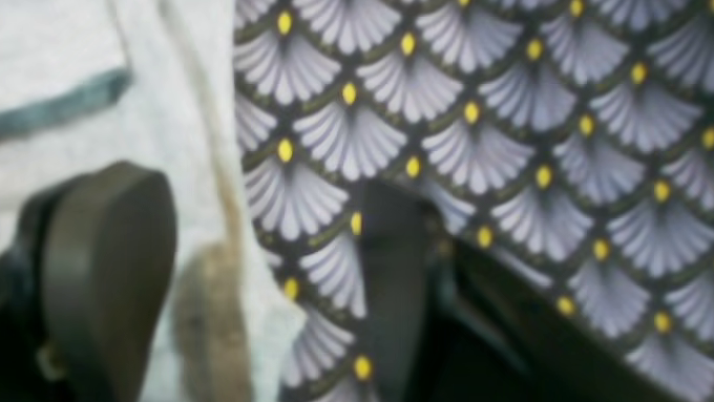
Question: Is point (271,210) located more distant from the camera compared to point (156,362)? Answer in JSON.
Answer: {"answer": true}

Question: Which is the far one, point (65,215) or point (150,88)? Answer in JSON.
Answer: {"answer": "point (150,88)"}

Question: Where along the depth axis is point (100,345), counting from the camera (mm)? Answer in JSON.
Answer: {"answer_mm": 76}

